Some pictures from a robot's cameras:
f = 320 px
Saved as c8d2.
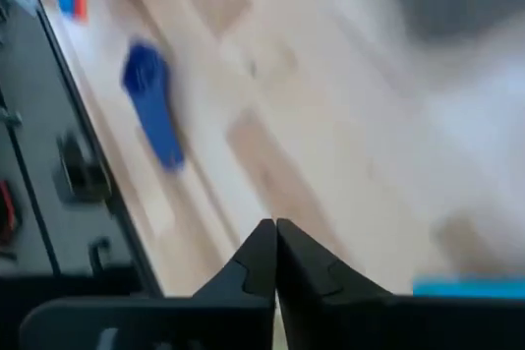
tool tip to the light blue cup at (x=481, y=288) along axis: 2 in.
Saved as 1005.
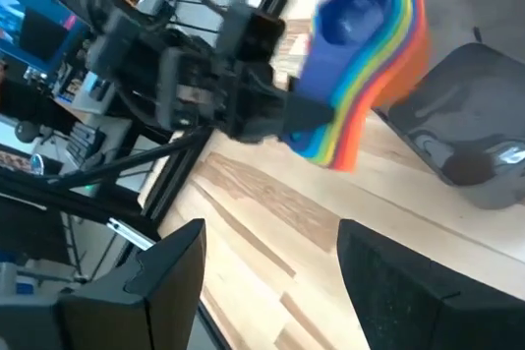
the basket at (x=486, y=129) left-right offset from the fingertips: Right: 9 in.
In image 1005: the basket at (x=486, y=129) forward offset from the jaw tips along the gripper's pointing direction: 9 in.
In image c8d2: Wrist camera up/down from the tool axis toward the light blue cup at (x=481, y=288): Down.
